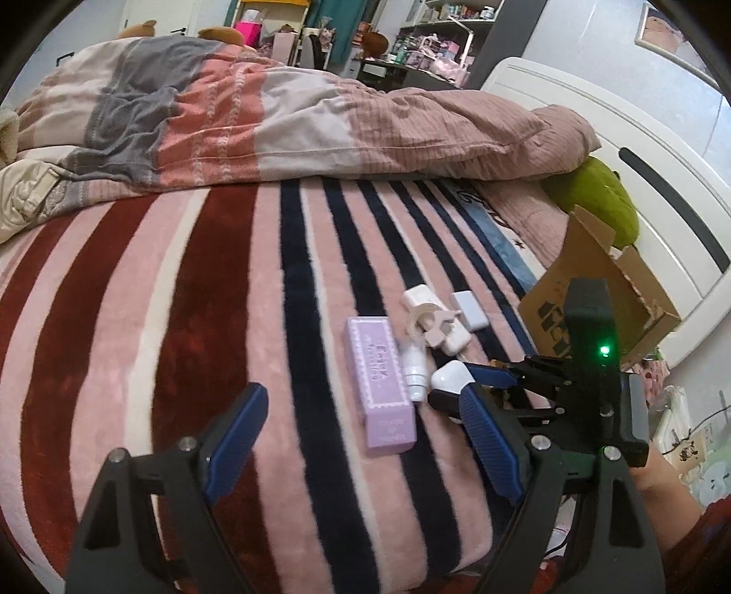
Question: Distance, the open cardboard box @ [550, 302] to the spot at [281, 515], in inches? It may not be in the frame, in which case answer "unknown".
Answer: Roughly 14.3 inches

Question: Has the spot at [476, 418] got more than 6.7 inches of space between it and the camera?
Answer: No

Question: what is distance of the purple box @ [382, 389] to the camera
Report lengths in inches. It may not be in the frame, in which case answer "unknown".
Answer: Roughly 7.7 inches

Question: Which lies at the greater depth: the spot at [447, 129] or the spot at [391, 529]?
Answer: The spot at [447, 129]

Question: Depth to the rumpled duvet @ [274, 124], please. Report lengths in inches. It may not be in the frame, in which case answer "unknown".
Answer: Roughly 13.2 inches

